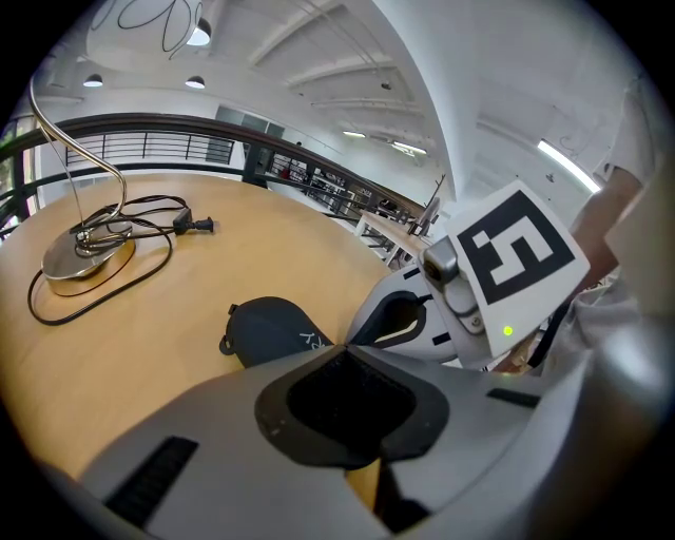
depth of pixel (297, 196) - 176.0 in.
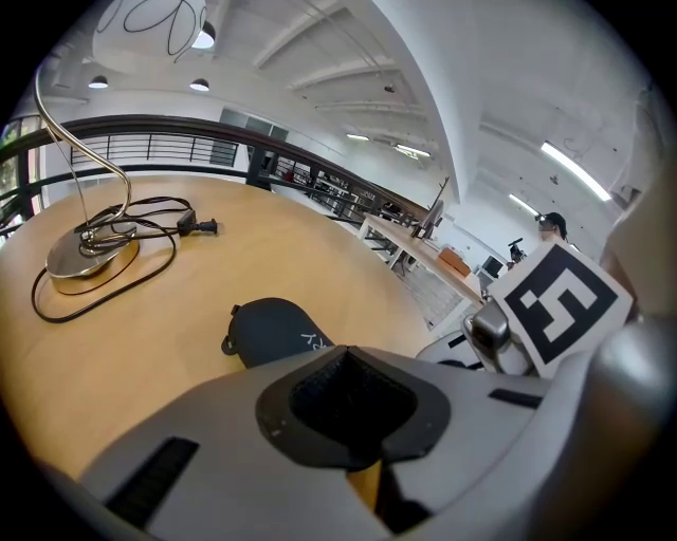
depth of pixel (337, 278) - 11.8 in.
